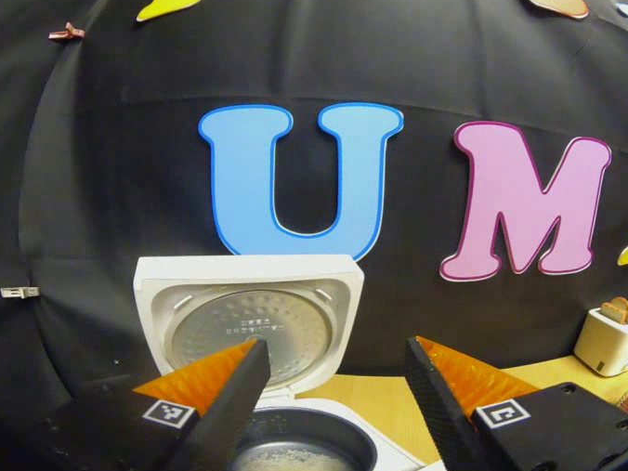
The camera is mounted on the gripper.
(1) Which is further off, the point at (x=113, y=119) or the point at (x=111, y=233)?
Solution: the point at (x=111, y=233)
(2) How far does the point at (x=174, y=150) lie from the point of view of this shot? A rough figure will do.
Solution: 482mm
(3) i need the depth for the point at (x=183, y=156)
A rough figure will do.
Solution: 482mm
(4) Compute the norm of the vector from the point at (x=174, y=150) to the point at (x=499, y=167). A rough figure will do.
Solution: 572mm
